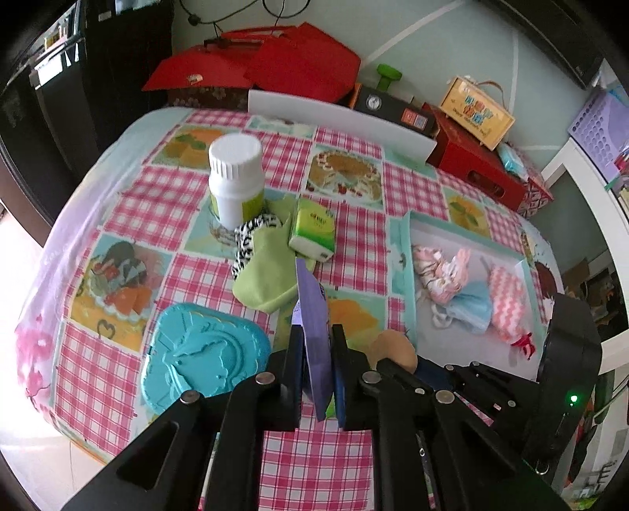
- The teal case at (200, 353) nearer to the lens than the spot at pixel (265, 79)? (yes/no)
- yes
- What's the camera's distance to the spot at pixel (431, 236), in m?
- 0.321 meters
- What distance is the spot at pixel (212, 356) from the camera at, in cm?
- 12.8 centimeters
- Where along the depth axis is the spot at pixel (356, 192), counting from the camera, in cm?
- 33.1 centimeters
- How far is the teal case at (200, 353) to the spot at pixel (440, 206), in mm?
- 401 millimeters
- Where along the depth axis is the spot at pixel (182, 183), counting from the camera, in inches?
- 11.0 inches
